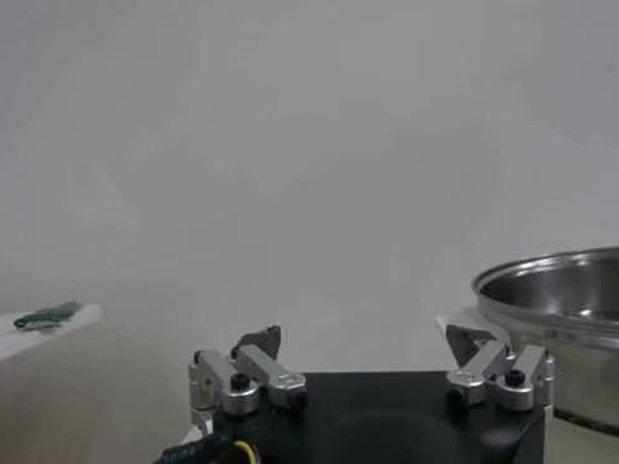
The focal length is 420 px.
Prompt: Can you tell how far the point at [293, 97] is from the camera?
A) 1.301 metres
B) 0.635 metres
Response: B

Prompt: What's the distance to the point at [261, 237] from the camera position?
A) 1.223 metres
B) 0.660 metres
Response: B

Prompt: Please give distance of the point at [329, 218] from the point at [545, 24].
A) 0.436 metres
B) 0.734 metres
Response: A

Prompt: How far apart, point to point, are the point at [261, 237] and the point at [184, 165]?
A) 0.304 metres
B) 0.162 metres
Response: B

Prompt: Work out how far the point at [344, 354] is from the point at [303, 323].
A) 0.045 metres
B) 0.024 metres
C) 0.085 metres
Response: C

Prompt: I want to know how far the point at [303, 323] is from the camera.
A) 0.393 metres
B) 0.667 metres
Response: B

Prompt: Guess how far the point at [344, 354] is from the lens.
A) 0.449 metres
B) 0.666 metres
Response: B

